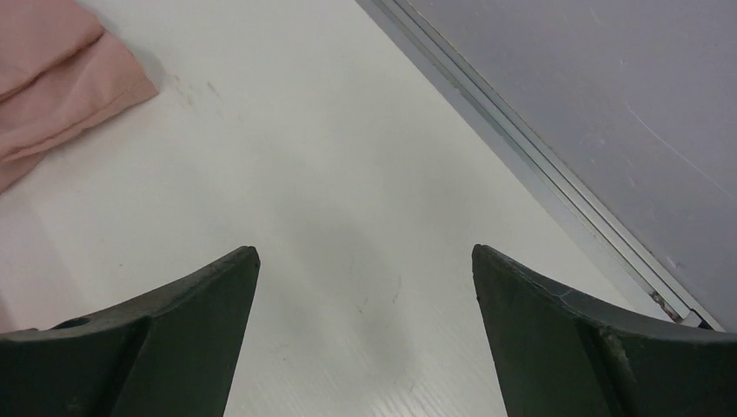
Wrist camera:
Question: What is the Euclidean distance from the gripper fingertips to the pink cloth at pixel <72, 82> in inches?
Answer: 10.0 inches

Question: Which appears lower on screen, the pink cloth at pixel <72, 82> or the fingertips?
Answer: the fingertips

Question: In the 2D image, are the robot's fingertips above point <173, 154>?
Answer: no

